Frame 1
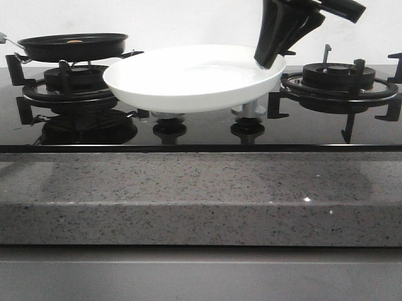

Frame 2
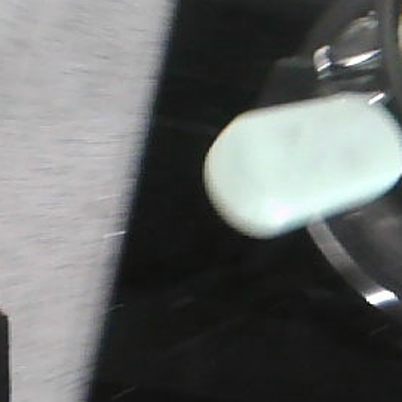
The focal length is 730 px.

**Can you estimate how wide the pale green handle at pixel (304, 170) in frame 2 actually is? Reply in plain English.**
About 3.5 cm.

